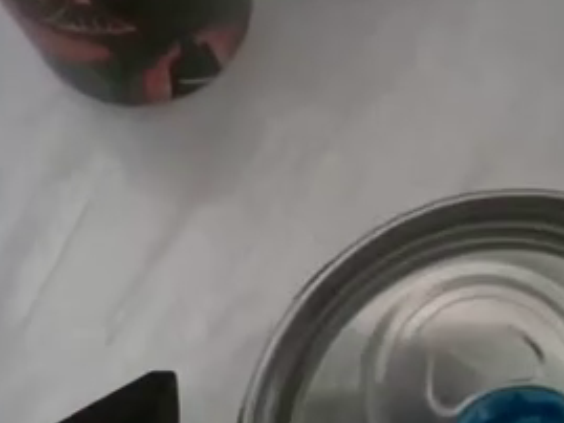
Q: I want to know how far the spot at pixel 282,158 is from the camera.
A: 19.7 cm or so.
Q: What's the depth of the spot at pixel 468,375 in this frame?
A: Estimated at 6.5 cm.
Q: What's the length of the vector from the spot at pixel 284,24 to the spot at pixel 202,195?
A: approx 5.8 cm
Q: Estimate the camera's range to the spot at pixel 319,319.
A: It's about 6.8 cm away.
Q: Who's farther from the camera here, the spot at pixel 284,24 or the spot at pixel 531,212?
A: Probably the spot at pixel 284,24.
